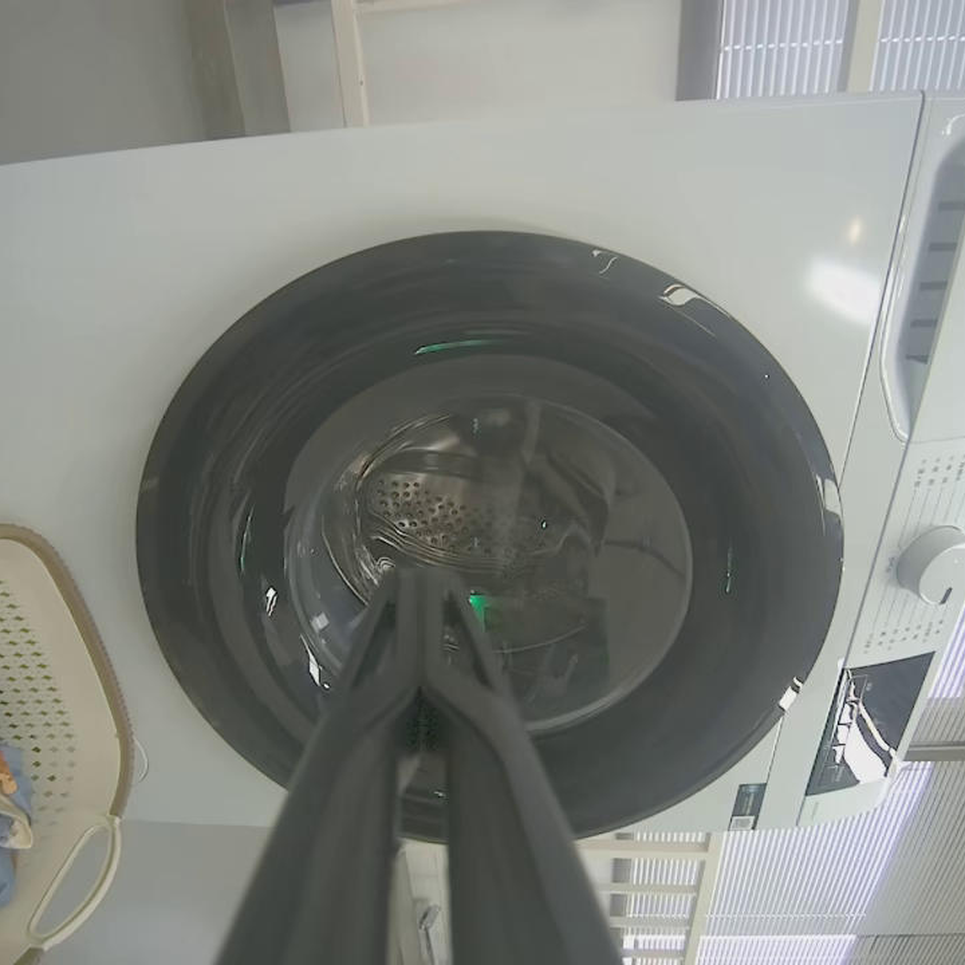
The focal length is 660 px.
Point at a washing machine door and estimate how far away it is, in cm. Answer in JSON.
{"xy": [224, 578], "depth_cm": 47.4}
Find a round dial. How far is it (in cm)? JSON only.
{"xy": [937, 562], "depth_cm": 45.9}
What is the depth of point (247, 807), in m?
0.651
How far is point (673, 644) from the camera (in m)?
0.498
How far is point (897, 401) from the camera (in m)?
0.421
